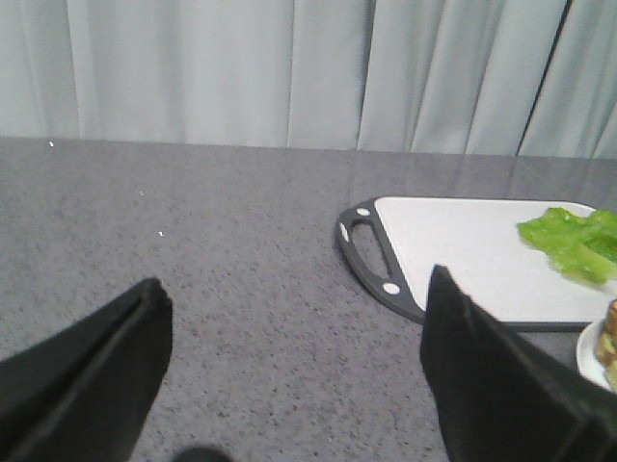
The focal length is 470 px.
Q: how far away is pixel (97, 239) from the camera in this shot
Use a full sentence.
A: The estimated depth of pixel (97, 239) from the camera is 487 millimetres.
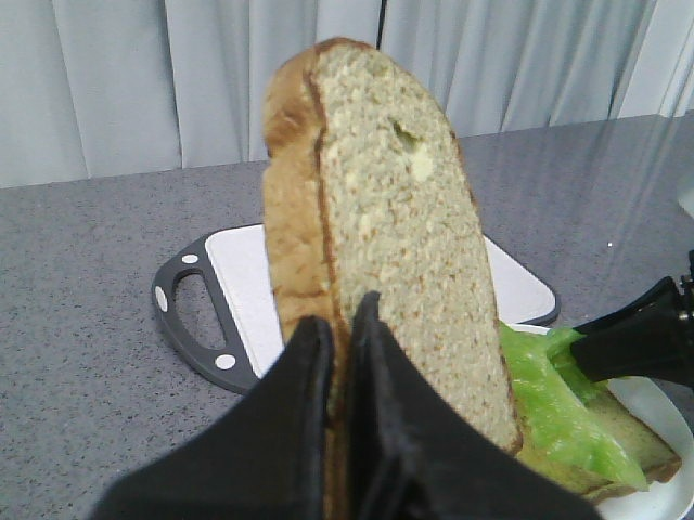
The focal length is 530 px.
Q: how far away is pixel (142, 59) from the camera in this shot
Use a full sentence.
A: The estimated depth of pixel (142, 59) from the camera is 628 millimetres.
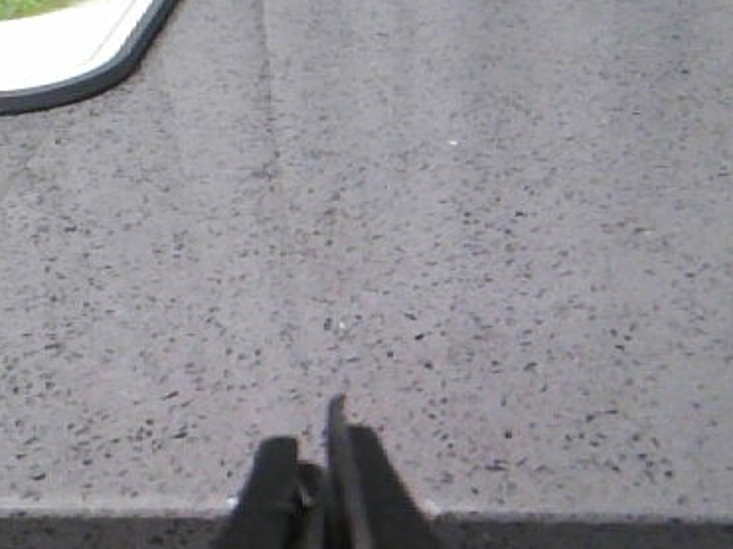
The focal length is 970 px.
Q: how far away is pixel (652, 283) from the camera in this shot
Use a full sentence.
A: The estimated depth of pixel (652, 283) from the camera is 257 millimetres.
